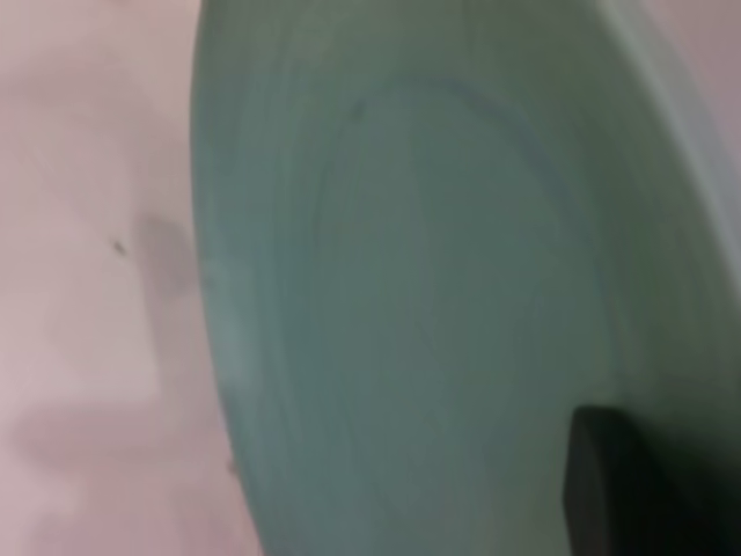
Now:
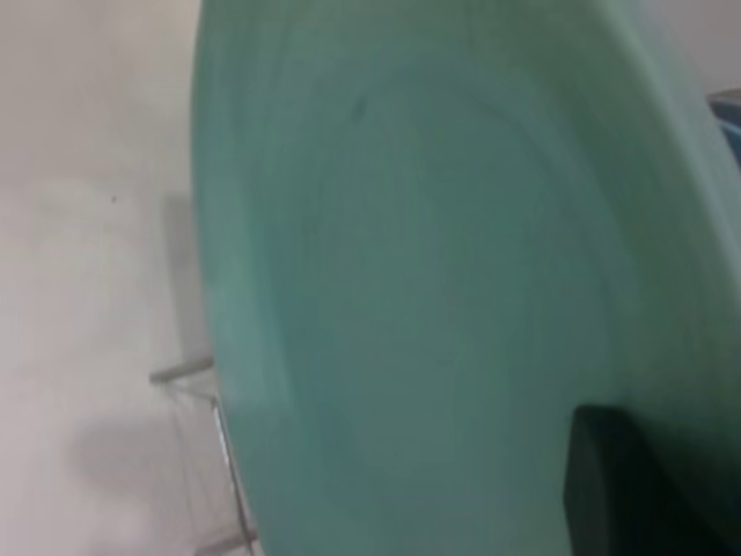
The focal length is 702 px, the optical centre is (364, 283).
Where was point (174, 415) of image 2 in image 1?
[241, 500]
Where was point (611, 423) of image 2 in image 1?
on the gripper
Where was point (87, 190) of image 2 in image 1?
[196, 300]
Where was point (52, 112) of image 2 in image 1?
[177, 232]
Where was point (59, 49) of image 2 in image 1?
[189, 178]
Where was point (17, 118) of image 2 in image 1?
[149, 235]
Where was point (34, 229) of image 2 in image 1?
[150, 330]
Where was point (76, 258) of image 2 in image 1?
[181, 358]
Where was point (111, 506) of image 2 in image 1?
out of view
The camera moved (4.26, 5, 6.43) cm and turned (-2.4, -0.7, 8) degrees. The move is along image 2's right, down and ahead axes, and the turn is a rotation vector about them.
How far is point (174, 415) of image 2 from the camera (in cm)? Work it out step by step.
Same point in image 1: (241, 500)
Lens distortion: small
Corrected for the turn = (241, 500) rotated by (2.4, 0.7, -8) degrees = (280, 482)
Parallax in x = 280 − 174 = 106 px
Pixels from centre = 280 − 364 = -84 px
Depth = (focal length × move right − pixels from centre × move ahead) ÷ parallax = (702 × 4.26 − (-84) × 6.43) ÷ 106 = (2990.52 − (-540.12)) ÷ 106 = 3530.64 ÷ 106 = 33.3 cm
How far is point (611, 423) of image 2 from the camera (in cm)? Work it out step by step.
Same point in image 1: it moves with the camera, so can't triangulate
Depth by eye ≈ 11.5 cm
